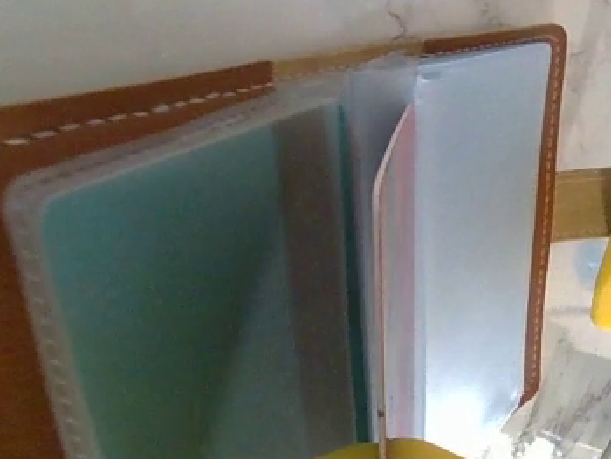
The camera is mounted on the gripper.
Find the depth of the surface at (6, 130). Measure in millimeters.
about 73mm
Can you measure the surface at (494, 63) to the surface at (6, 130)? Measure in millimeters.
about 93mm
What depth does the camera see the surface at (494, 63) at? Measure in millimeters.
about 133mm
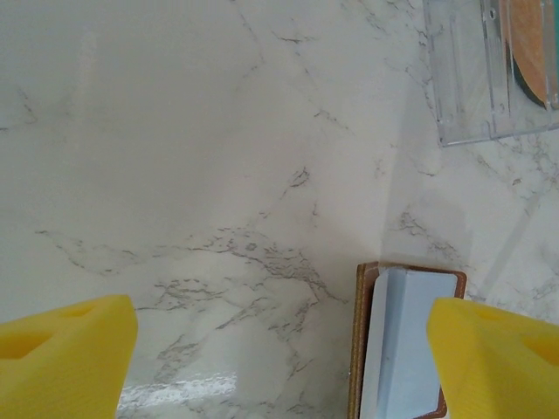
Find the depth of the surface at (409, 269). Measure in millimeters.
about 224mm
Can you measure the surface at (253, 155) to the surface at (500, 292)? Measure in millimeters.
about 254mm
What depth does the camera see the surface at (253, 155) at? Measure in millimeters.
about 167mm
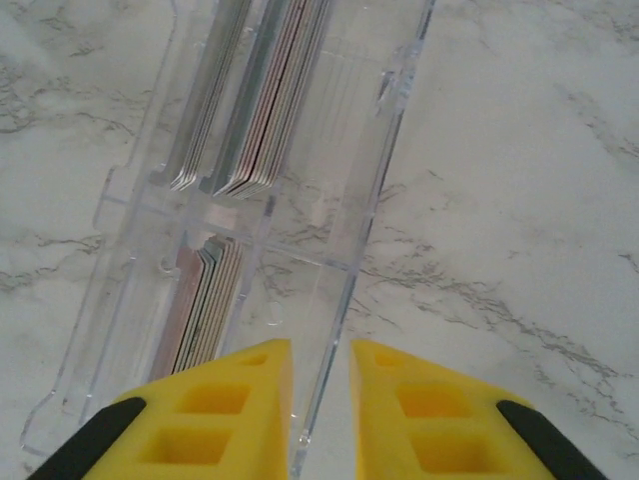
Find the depth of the surface at (92, 202). Measure in millimeters.
about 186mm
Can you measure the surface at (311, 174) to the surface at (124, 17)? Measure in millimeters.
about 123mm
What depth does the camera see the surface at (404, 337) at? Measure in millimeters.
about 178mm
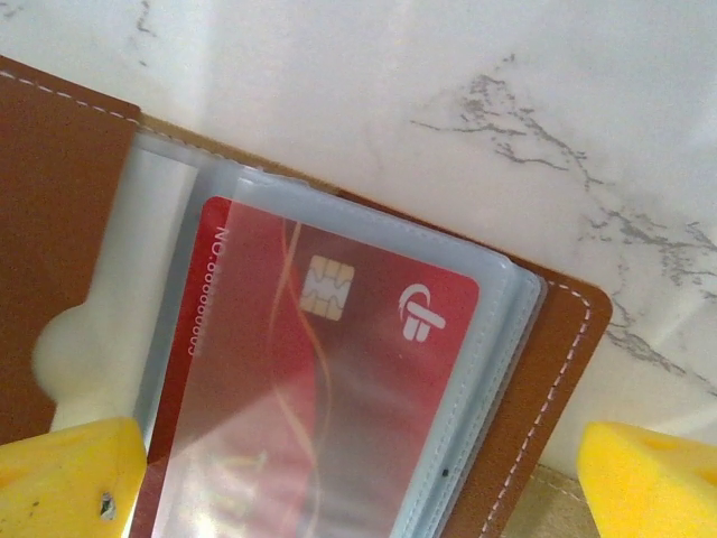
Find the depth of the surface at (285, 74). Measure in millimeters.
about 91mm
Can you measure the surface at (473, 253) to the surface at (279, 267)? Measure in millimeters.
about 35mm
What depth does the camera see the surface at (481, 202) at? Measure in millimeters.
about 91mm
